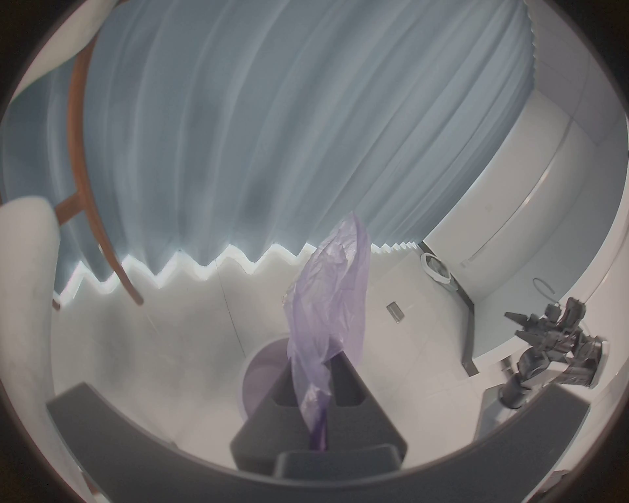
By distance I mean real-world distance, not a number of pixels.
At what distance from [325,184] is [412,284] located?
3.615 ft

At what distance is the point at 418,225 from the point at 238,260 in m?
1.511

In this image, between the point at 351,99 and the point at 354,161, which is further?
the point at 354,161

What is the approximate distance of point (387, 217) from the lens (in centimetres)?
100.8

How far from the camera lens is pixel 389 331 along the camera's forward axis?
0.776m

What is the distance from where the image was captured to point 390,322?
32.44 inches

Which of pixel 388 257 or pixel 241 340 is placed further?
pixel 388 257

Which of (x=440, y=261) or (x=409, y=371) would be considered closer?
(x=409, y=371)

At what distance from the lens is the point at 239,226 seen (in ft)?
1.937

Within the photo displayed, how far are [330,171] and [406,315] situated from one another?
0.920 metres

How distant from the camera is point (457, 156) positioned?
78.2 centimetres

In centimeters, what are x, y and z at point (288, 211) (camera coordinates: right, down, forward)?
(-10.6, -16.8, 67.3)

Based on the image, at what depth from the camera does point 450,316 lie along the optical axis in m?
1.165

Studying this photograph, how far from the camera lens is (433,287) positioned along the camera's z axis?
137.4 centimetres

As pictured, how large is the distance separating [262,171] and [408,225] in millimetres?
1221

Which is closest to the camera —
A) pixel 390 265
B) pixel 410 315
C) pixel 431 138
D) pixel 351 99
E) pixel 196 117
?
pixel 196 117

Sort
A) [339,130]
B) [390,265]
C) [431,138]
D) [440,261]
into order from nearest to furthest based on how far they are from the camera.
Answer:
1. [339,130]
2. [431,138]
3. [390,265]
4. [440,261]

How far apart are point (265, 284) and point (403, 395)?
765 millimetres

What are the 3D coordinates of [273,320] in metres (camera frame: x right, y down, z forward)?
(-0.148, 0.245, 0.570)

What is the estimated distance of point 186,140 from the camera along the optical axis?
291 mm

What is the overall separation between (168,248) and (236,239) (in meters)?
0.254

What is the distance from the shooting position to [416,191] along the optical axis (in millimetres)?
911

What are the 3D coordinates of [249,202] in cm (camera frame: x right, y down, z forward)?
(-21.4, -16.3, 52.4)
